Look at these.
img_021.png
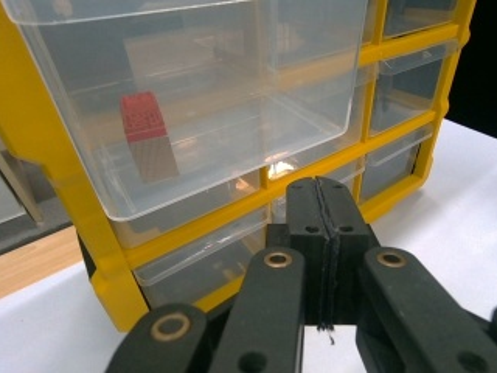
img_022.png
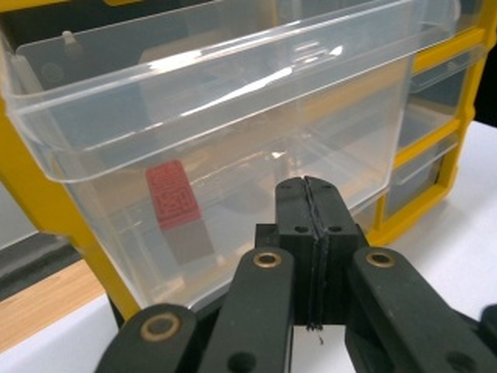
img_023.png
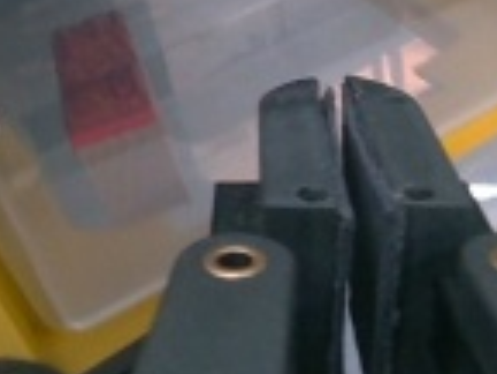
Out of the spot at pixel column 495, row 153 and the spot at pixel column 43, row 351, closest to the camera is the spot at pixel column 43, row 351.
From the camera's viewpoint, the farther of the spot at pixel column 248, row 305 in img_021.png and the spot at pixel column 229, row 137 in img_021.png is the spot at pixel column 229, row 137 in img_021.png.
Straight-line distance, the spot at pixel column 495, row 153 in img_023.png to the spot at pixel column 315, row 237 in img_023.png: 0.090 metres.
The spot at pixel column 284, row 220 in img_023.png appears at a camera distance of 0.082 metres.
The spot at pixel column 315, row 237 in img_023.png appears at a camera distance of 0.082 metres.
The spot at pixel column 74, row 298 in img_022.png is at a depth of 0.417 metres.
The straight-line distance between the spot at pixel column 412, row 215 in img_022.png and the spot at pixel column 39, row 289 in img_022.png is 0.467 metres.
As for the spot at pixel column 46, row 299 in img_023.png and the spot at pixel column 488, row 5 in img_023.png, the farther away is the spot at pixel column 488, row 5 in img_023.png.
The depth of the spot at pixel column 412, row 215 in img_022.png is 0.384 metres.
